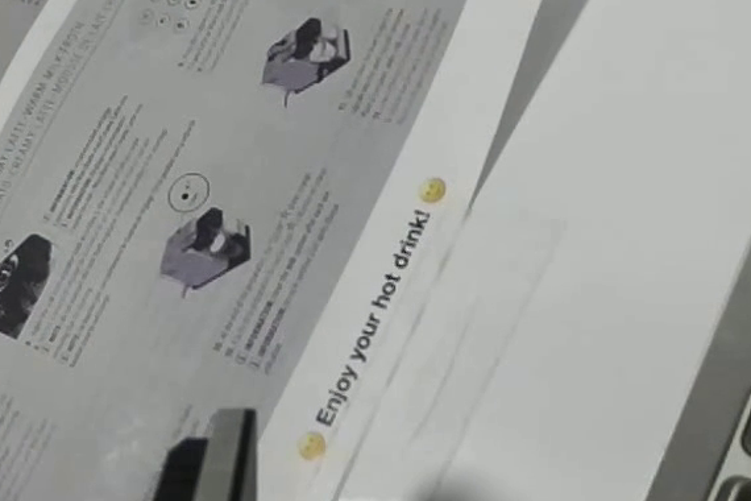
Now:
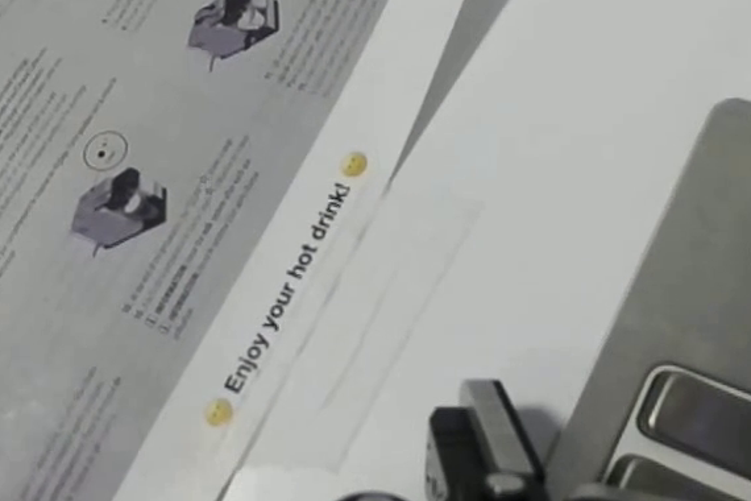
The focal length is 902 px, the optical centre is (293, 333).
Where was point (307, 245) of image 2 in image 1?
[390, 275]
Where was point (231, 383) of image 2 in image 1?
[322, 416]
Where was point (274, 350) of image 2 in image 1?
[363, 381]
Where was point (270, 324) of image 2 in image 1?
[358, 356]
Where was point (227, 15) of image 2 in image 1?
[298, 49]
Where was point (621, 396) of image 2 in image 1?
[722, 416]
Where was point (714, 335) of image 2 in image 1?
out of view
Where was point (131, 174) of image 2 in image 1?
[214, 214]
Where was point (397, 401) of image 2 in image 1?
[488, 430]
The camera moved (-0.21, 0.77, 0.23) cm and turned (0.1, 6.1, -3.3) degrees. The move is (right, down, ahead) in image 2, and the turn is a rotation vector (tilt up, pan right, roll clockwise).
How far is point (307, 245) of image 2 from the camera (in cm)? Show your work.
Same point in image 1: (390, 275)
Lens distortion: small
Without the rotation = (390, 275) rotated by (-0.1, -6.1, 3.3) degrees = (297, 280)
Parallax in y = 280 - 245 = 35 px
Pixels from centre = 280 - 333 = -53 px
Depth = (focal length * move down - pixels from centre * move ahead) / parallax = (902 * 0.77 - (-53) * 0.23) / 35 = (694.54 - (-12.19)) / 35 = 706.73 / 35 = 20.2 cm
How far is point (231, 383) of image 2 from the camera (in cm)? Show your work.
Same point in image 1: (322, 416)
Lens distortion: small
Without the rotation = (322, 416) rotated by (-0.1, -6.1, 3.3) degrees = (221, 417)
Parallax in y = 417 - 383 = 34 px
Pixels from centre = 417 - 333 = 84 px
Depth = (focal length * move down - pixels from centre * move ahead) / parallax = (902 * 0.77 - 84 * 0.23) / 34 = (694.54 - 19.32) / 34 = 675.22 / 34 = 19.9 cm
